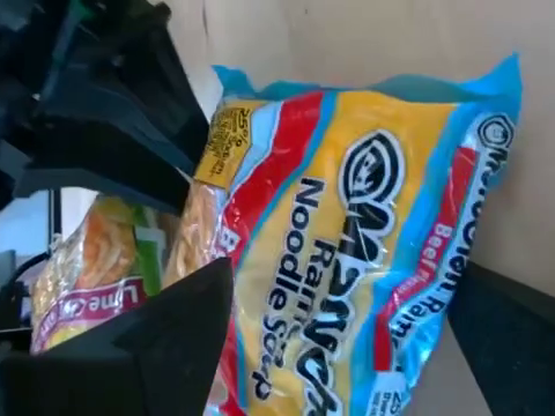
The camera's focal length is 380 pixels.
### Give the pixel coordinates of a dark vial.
Dark vial not found

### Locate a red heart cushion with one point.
Not visible

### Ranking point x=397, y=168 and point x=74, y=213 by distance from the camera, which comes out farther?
Point x=74, y=213

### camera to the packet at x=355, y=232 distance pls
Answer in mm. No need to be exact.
93 mm

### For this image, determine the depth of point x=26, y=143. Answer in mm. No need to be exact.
155 mm

